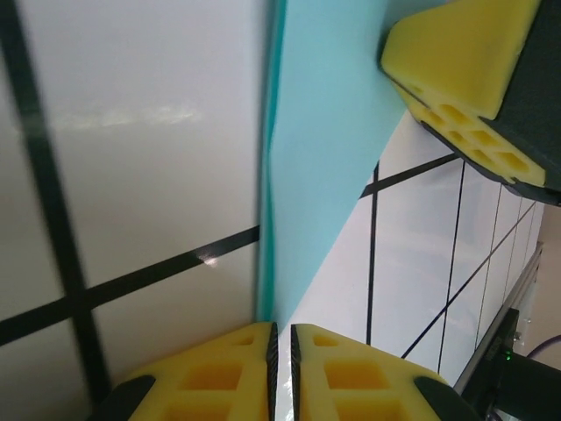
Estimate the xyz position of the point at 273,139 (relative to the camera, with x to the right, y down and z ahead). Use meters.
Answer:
(-0.001, -0.018, 0.086)

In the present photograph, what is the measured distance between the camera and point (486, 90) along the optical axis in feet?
0.293

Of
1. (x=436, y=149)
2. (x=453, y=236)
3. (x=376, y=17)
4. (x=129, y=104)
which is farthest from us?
(x=453, y=236)

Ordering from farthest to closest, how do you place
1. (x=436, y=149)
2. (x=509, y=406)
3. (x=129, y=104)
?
(x=509, y=406) → (x=436, y=149) → (x=129, y=104)

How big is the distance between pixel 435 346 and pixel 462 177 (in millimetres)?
109

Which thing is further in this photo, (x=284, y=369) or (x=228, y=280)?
(x=284, y=369)

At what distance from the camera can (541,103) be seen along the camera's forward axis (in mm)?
87

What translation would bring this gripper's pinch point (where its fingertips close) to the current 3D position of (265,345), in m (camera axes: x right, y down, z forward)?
(-0.004, -0.005, -0.017)

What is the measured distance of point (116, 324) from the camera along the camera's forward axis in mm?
66

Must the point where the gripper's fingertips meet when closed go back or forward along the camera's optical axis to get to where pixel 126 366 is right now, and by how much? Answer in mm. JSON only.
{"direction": "back", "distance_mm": 25}

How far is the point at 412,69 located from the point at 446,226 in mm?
118

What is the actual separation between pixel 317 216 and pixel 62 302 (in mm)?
69

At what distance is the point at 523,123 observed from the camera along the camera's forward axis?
88mm

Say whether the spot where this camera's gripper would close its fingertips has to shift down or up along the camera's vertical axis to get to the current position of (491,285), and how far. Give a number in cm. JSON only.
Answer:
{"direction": "down", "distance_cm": 3.4}

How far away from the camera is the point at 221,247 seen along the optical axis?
3.18 inches

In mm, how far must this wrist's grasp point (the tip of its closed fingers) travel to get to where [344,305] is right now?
41

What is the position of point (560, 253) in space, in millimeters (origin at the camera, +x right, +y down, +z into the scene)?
(461, 68, 562)

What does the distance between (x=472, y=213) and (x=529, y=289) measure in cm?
41.8

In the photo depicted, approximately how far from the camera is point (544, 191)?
12.1 cm

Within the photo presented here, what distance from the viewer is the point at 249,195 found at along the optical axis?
0.276ft

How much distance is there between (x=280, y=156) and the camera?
8.9 cm

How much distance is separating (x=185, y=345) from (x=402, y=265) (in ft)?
0.372

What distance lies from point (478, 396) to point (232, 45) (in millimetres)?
396

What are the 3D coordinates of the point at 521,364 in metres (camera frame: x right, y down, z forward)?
(0.252, 0.157, 0.355)

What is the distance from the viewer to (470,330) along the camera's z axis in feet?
0.953

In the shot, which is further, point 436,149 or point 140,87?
point 436,149

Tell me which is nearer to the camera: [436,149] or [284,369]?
[284,369]
